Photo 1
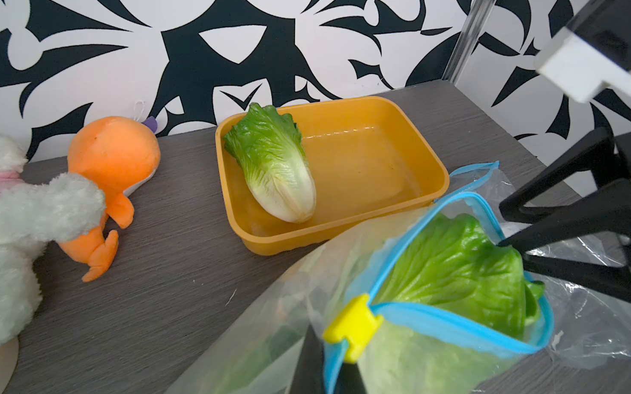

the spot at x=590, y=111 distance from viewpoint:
0.546 meters
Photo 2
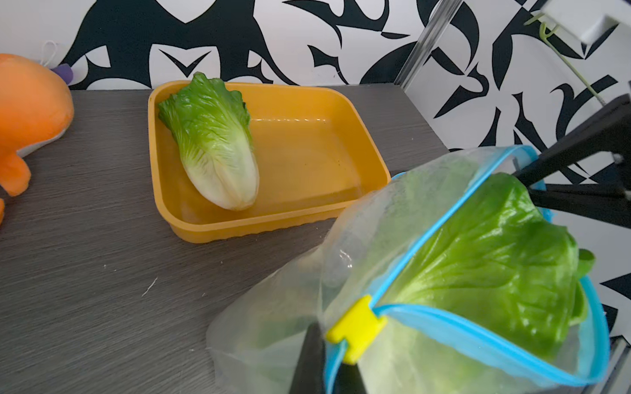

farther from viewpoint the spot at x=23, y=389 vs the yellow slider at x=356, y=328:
The spot at x=23, y=389
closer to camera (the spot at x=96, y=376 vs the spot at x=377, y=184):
The spot at x=96, y=376
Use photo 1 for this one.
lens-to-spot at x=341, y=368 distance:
0.075 meters
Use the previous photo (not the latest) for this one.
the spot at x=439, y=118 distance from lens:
0.676 meters
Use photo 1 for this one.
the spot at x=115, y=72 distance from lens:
0.451 meters
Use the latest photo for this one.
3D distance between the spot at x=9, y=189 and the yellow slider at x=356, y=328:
0.434 meters
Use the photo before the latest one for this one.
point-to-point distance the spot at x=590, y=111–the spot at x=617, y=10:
0.600 meters
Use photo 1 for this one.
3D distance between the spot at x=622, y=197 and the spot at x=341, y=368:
0.161 meters
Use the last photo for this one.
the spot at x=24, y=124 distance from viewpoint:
0.324 meters
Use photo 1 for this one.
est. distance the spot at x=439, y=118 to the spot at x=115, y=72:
0.659 meters
